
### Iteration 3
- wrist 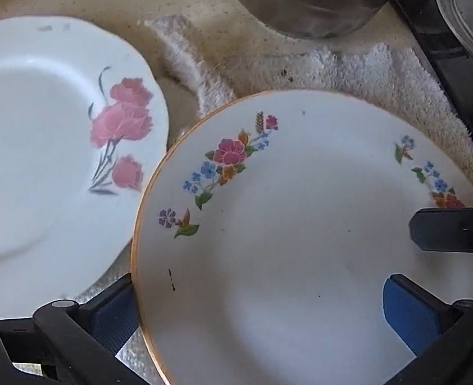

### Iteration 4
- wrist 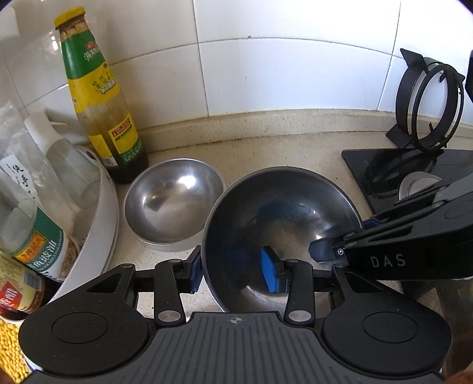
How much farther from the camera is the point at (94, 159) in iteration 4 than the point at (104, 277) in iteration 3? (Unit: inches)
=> 4.1 inches
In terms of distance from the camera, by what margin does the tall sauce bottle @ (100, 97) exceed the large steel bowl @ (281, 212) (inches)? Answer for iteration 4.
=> approx. 1.6 inches
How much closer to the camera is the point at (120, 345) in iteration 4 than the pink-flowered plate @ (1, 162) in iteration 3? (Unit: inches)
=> 5.3 inches
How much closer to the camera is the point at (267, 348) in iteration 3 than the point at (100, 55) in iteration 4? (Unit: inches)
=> 1.3 inches
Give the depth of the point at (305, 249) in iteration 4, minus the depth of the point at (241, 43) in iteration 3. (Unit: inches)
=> -3.6 inches
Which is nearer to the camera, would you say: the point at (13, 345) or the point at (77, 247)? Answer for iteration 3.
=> the point at (13, 345)
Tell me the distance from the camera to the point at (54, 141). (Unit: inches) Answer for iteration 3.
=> approx. 7.4 inches
